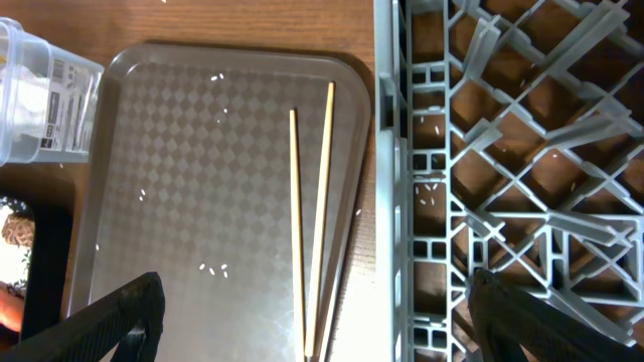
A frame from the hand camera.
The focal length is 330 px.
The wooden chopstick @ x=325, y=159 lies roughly 8 inches from the fingertips.
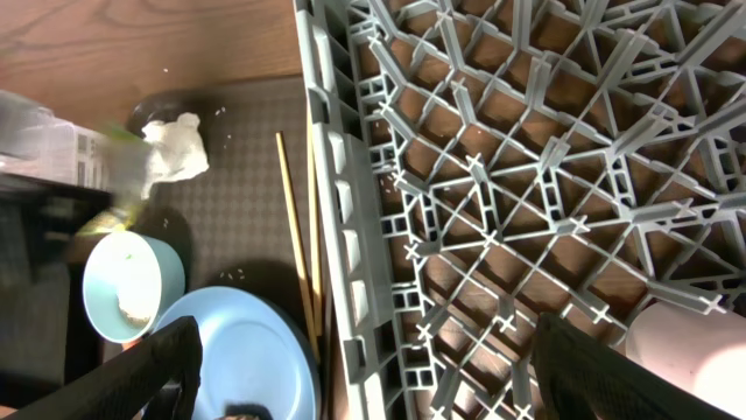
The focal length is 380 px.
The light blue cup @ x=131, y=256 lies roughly 17 inches from the fingertips.
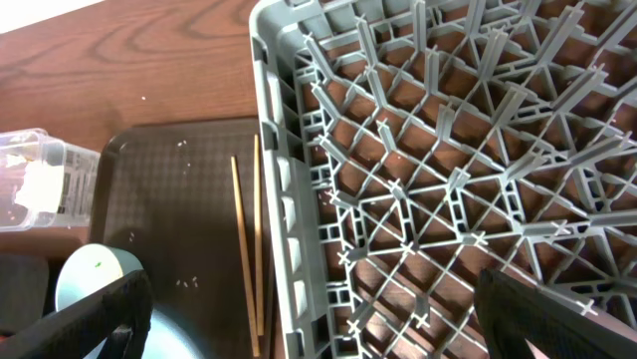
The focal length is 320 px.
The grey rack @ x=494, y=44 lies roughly 11 inches from the fingertips.
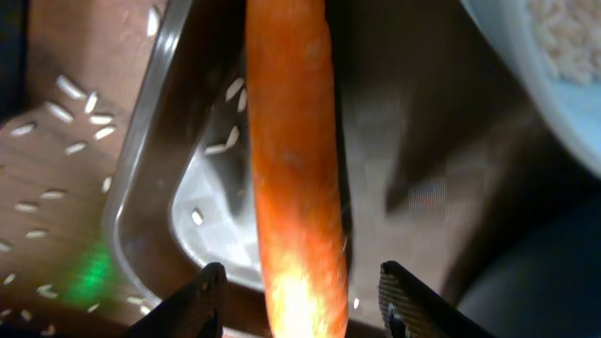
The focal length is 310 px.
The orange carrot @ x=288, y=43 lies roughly 3 inches from the fingertips.
